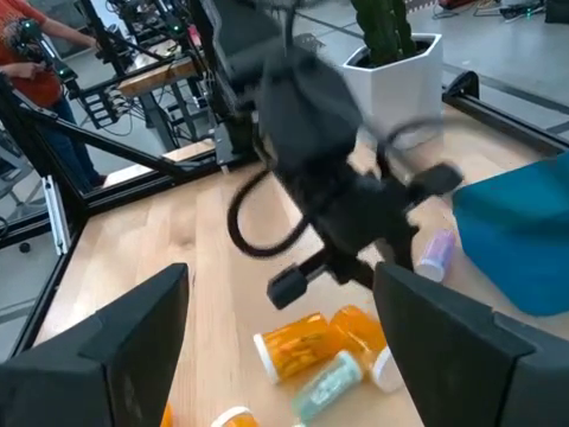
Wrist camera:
1. Would you say the point at <50, 295> is behind the purple vial @ <433, 252>, depth-wise, from the camera's view? Write 1 for yes and 0 for no.
1
2. How far from the camera would you say the teal vial @ <331, 380> is?
approx. 32.5 centimetres
3. I want to know how far the point at <234, 285> is from the camera.
approx. 47.5 centimetres
4. Depth of the point at <487, 210> from the viewer?
approx. 41.8 centimetres
